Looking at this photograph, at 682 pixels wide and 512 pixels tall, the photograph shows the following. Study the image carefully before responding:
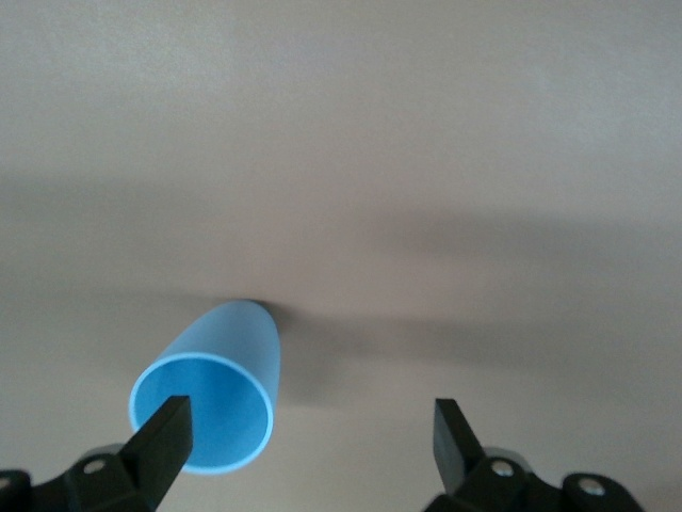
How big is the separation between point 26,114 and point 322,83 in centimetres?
20.3

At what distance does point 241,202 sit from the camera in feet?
0.961

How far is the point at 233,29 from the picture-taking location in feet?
0.858

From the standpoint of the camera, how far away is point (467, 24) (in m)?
0.258

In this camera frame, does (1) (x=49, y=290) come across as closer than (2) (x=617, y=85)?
No

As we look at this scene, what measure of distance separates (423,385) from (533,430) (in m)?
0.103

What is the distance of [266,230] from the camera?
0.298 meters

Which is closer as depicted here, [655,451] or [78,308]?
[78,308]

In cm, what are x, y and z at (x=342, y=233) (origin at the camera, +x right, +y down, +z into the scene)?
(-0.1, -1.8, 29.8)

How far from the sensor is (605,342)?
319 millimetres

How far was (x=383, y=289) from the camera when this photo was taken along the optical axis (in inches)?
12.18

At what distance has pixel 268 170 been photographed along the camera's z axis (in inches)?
11.27

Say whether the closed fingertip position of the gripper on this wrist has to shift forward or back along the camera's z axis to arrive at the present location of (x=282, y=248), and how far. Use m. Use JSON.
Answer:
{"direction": "forward", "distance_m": 0.138}

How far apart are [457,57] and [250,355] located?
0.225 metres

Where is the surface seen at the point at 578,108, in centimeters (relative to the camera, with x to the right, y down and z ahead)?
(15.6, -9.9, 27.1)

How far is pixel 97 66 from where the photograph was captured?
26.9cm

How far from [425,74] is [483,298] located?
0.538 feet

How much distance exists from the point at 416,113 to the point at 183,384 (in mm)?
236

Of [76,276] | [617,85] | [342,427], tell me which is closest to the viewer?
[617,85]

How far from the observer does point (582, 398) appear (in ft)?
1.092

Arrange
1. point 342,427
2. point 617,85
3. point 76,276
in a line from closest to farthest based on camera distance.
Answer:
point 617,85, point 76,276, point 342,427

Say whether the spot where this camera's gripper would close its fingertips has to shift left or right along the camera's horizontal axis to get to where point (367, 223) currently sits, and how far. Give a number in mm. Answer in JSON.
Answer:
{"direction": "right", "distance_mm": 28}

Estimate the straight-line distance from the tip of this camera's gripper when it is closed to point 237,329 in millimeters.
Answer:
107

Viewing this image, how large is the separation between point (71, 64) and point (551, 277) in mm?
364

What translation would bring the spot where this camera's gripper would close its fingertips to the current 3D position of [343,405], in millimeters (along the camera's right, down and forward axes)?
(11, 62, 175)

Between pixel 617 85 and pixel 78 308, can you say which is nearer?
pixel 617 85

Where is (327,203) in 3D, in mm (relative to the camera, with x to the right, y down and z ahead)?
(-11, -38, 292)
